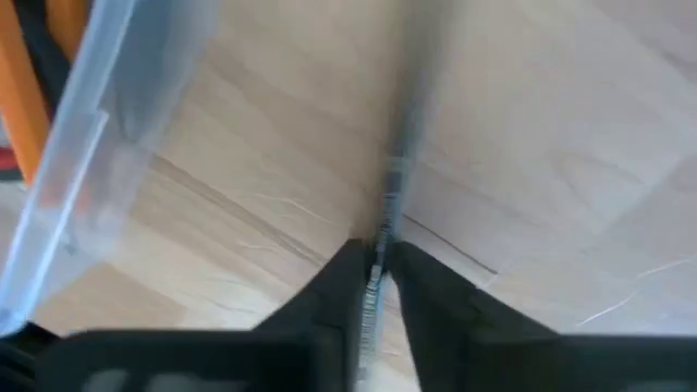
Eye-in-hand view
State the up/down offset of the thin grey pen at x=380, y=245 from the gripper's pointing line in the end effector's frame. (in centimeters)
1.1 cm up

How far away from the viewer does the thin grey pen at x=380, y=245 sit (centimeters)?
Approximately 9.2 cm

Could you work out how far sideways the hand has to go to line up with the thin grey pen at x=380, y=245 (centimeters)?
0.2 cm to the left

